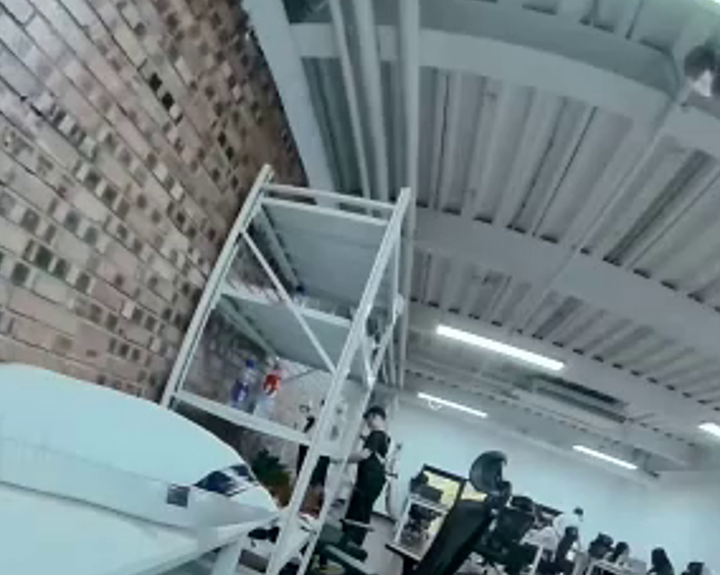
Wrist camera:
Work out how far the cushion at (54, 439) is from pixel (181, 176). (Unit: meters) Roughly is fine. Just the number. 0.99
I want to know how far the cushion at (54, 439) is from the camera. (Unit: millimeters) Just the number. 459
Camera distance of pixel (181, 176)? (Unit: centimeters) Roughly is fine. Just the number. 124
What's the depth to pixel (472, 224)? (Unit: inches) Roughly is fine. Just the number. 118
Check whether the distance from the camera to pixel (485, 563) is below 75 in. nope
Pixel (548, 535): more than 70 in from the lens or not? yep
